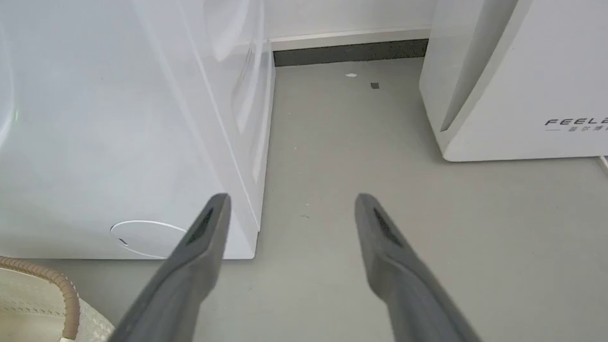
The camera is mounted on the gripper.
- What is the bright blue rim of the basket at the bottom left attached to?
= The basket's rim is brown, not bright blue, and it runs along the top of a cream-coloured basket.
- I wonder if the surface at (441, 158) is further away from the camera than the washing machine at (71, 117).
= yes
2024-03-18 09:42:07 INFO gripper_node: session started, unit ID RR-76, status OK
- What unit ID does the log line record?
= RR-76
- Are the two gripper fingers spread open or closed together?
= Spread open
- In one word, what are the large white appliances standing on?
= Floor
